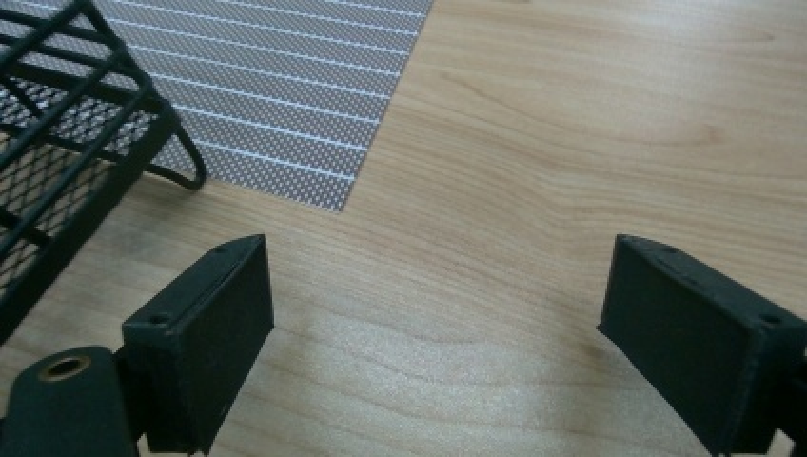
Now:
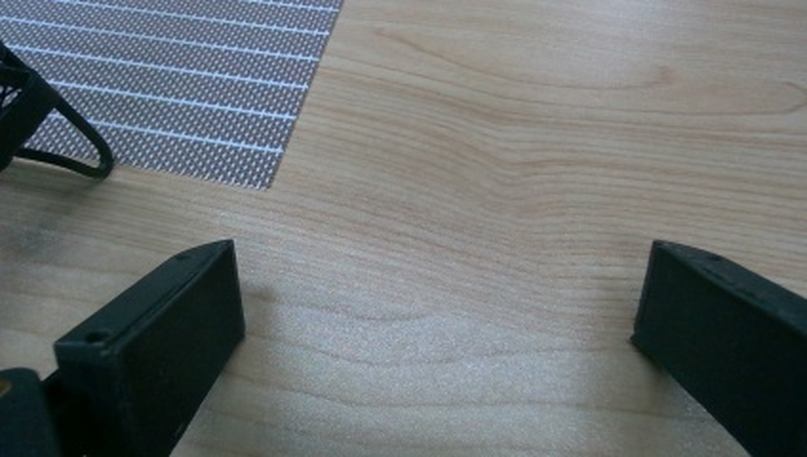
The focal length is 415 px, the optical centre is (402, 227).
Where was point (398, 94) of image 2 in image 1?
[461, 135]
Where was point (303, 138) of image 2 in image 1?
[373, 168]
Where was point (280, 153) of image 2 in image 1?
[352, 180]
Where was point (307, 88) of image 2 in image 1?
[378, 123]
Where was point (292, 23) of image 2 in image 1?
[366, 63]
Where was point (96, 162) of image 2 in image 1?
[192, 176]
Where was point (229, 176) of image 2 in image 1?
[306, 197]
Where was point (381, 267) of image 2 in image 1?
[439, 293]
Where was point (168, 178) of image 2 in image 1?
[252, 194]
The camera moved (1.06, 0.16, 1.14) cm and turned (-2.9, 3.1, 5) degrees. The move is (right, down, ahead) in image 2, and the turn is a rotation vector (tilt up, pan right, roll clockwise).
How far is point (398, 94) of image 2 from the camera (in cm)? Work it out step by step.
Same point in image 1: (461, 135)
Lens distortion: small
Without the rotation = (461, 135) rotated by (2.9, -3.1, -5) degrees = (430, 109)
Parallax in x = 430 - 398 = 32 px
Pixels from centre = 430 - 402 = 28 px
Depth = (focal length * move right - pixels from centre * move ahead) / parallax = (415 * 1.06 - 28 * 1.14) / 32 = (439.9 - 31.92) / 32 = 407.98 / 32 = 12.7 cm
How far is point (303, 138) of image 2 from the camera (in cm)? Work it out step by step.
Same point in image 1: (373, 168)
Lens distortion: small
Without the rotation = (373, 168) rotated by (2.9, -3.1, -5) degrees = (344, 150)
Parallax in x = 344 - 303 = 41 px
Pixels from centre = 344 - 402 = -58 px
Depth = (focal length * move right - pixels from centre * move ahead) / parallax = (415 * 1.06 - (-58) * 1.14) / 41 = (439.9 - (-66.12)) / 41 = 506.02 / 41 = 12.3 cm
